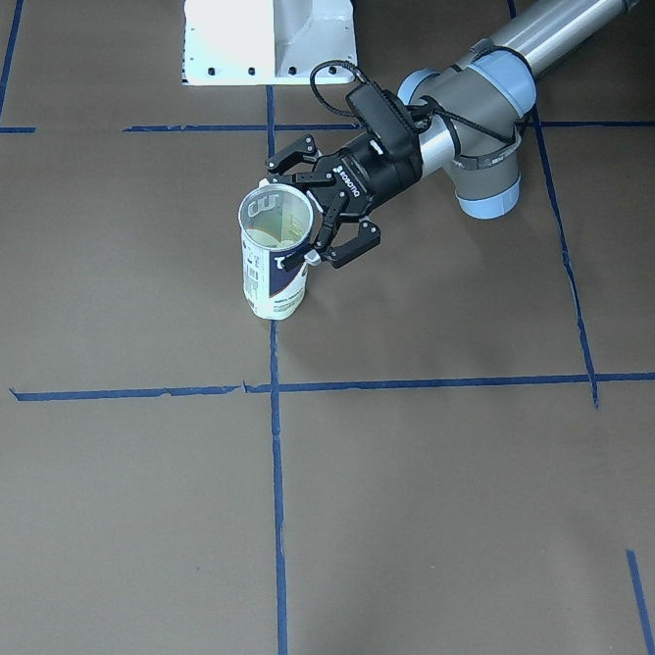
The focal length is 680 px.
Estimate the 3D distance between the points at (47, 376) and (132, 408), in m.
0.113
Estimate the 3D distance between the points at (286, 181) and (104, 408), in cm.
35.3
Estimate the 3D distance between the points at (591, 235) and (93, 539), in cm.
74.5
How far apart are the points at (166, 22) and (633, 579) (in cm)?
100.3
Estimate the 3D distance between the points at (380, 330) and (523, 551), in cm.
30.6
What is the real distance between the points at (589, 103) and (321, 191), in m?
0.563
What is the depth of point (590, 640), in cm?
72.7
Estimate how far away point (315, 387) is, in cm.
83.4
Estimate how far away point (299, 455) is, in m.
0.803
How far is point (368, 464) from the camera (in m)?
0.800
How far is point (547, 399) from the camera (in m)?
0.843
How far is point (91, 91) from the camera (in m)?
1.011
